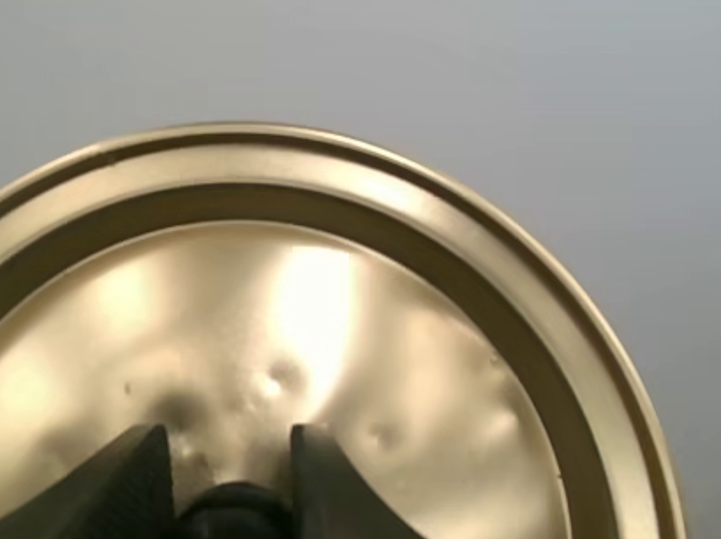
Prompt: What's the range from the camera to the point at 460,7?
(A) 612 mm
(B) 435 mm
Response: B

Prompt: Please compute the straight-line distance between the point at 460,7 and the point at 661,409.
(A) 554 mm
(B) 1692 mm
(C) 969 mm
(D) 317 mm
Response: D

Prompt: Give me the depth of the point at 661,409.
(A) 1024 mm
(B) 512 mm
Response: B

